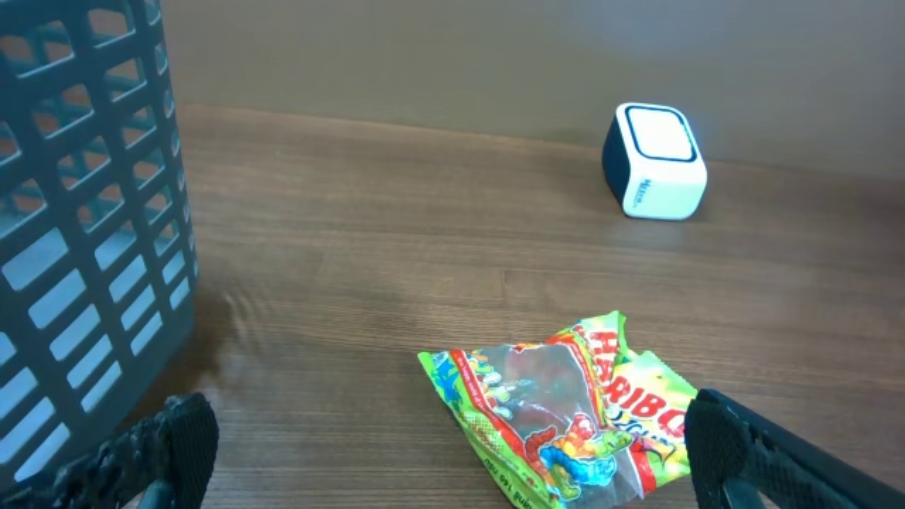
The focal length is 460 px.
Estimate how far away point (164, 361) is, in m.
0.291
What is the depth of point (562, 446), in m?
0.245
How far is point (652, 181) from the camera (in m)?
0.482
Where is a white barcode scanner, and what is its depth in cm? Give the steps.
Pixel: (655, 170)
Endpoints: (603, 161), (703, 161)
Span in pixels = 703 - 603 = 100 px
Real span: about 10.7 cm
Distance from the camera = focal length * real span / span in pixels = 460 * 10.7 / 100 = 49.2 cm
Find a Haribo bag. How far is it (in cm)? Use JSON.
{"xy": [567, 405], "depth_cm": 26.7}
